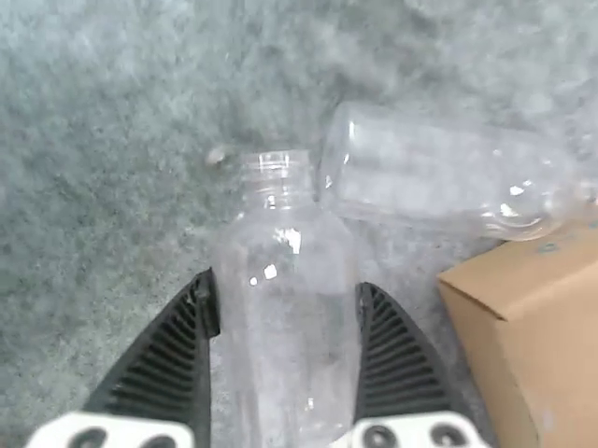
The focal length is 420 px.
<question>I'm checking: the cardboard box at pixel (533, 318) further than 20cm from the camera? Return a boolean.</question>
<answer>false</answer>
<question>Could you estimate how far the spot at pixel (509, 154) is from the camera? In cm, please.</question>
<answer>The camera is 18.4cm from the spot at pixel (509, 154).</answer>
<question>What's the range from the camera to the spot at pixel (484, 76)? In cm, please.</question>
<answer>It's about 17.8cm away.</answer>
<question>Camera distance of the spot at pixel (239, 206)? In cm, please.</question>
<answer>It's 17.3cm away.</answer>
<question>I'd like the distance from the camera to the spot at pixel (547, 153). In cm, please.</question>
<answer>About 18.6cm from the camera.</answer>
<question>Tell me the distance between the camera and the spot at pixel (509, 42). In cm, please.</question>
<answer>Approximately 17.8cm.</answer>
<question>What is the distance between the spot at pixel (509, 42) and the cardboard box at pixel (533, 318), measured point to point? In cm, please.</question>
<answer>roughly 11.4cm</answer>
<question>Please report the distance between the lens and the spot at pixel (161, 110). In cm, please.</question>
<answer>The camera is 16.6cm from the spot at pixel (161, 110).</answer>
